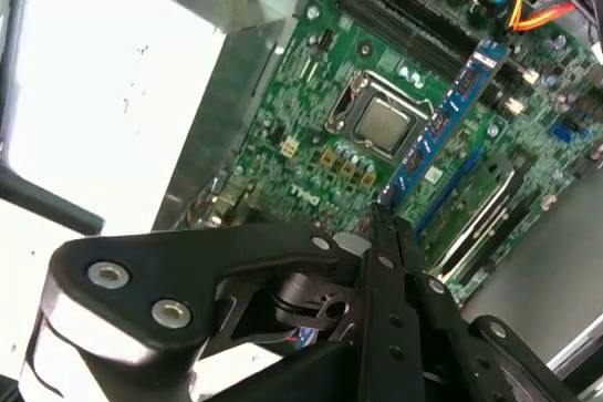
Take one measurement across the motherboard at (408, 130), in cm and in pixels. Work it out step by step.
Actual span ≈ 25.2 cm
Opposite edges: (268, 85), (571, 184)
Span in pixels = √((571 − 268)² + (184 − 85)²) = 319 px
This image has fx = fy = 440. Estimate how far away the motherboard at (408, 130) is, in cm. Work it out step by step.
Depth = focal length × actual span / span in pixels = 440 × 25.2 / 319 = 34.8 cm
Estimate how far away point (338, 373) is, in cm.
8.4
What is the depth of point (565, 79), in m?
0.314
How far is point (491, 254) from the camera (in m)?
0.385
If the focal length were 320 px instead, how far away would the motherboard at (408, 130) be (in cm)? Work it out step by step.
Depth = focal length × actual span / span in pixels = 320 × 25.2 / 319 = 25.3 cm
